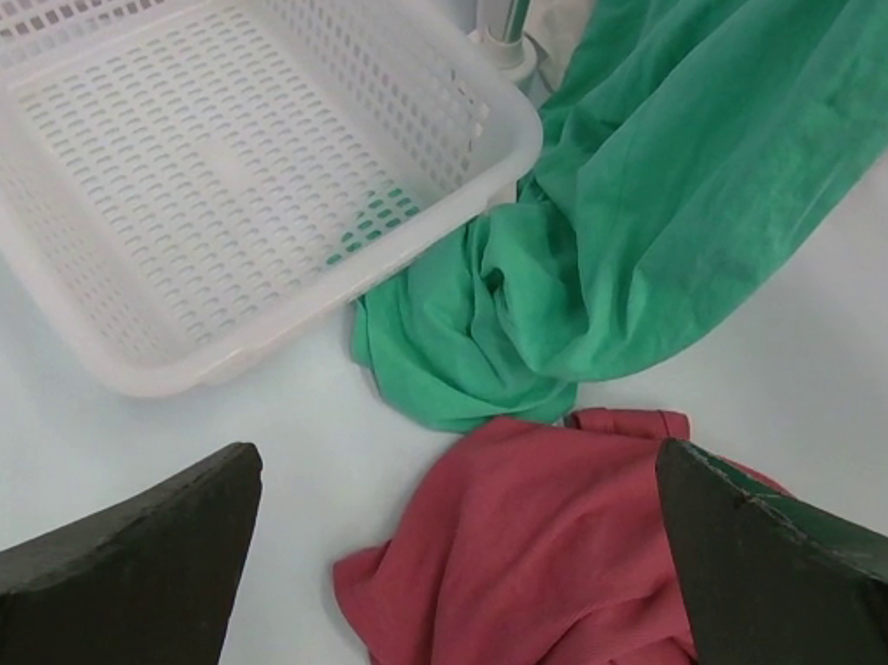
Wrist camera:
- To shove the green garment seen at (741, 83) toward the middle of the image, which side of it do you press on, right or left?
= right
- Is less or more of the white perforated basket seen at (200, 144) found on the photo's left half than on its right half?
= more
